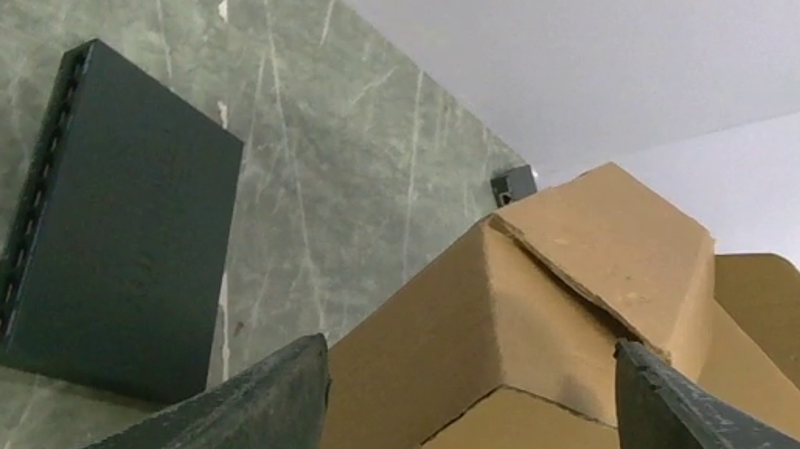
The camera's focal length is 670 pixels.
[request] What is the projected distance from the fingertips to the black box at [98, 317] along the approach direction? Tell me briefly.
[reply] Approximately 9 cm.
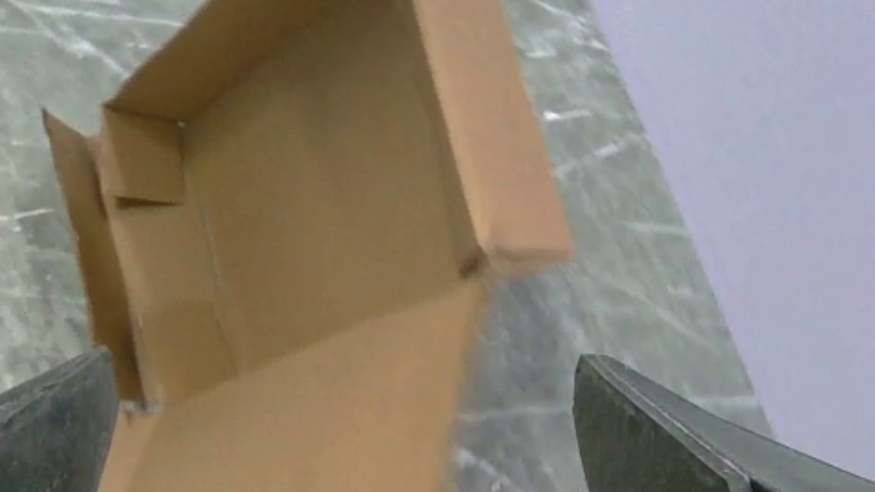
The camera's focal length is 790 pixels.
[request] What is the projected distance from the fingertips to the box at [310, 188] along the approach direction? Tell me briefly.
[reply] Approximately 25 cm.
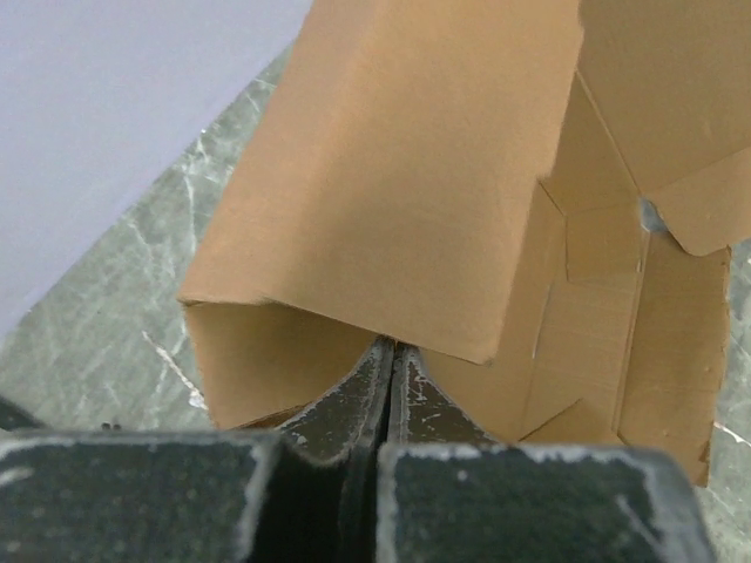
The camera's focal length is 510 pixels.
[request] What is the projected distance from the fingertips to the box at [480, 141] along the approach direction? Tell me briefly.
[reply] Approximately 4 cm.
